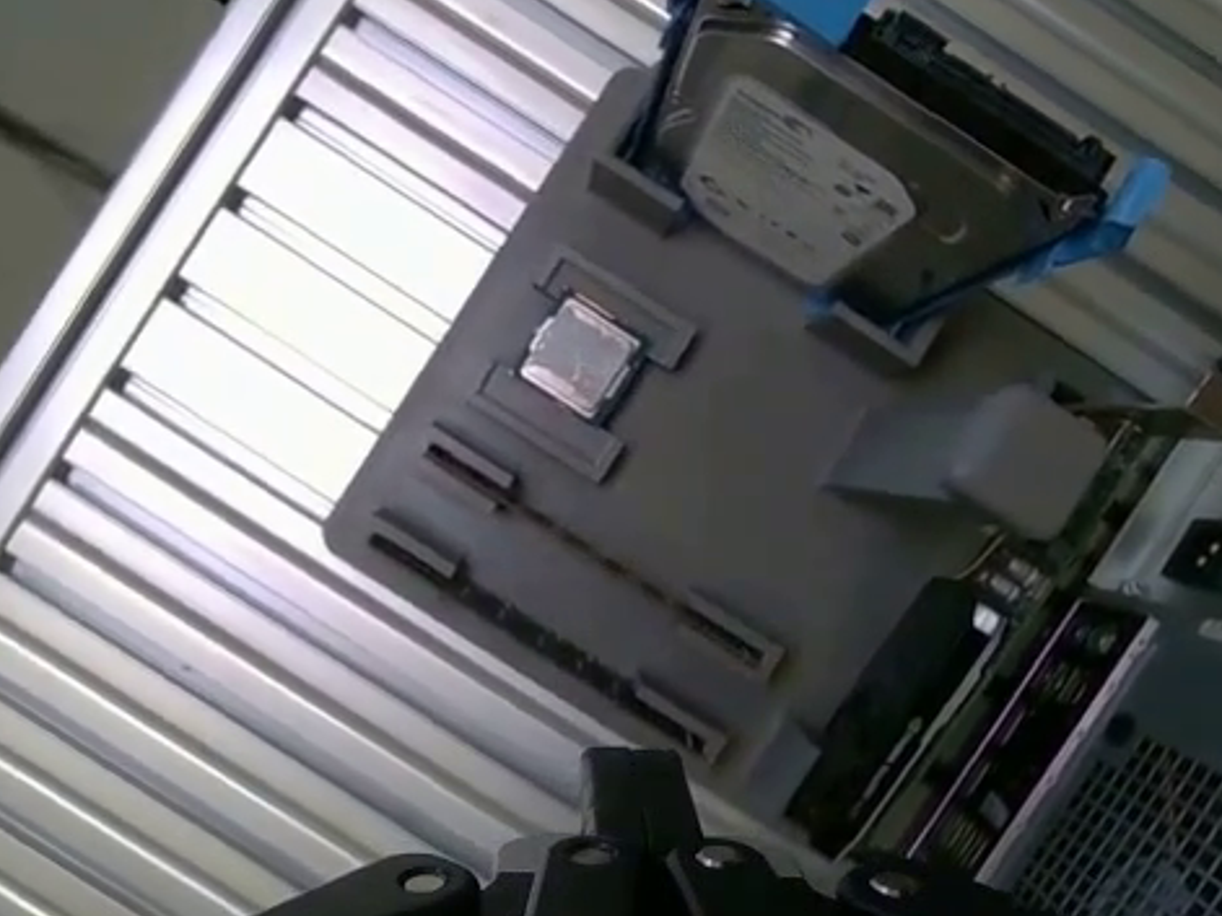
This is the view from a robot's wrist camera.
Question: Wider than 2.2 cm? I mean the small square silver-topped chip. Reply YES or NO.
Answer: YES

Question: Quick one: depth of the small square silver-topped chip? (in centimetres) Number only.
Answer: 35.4

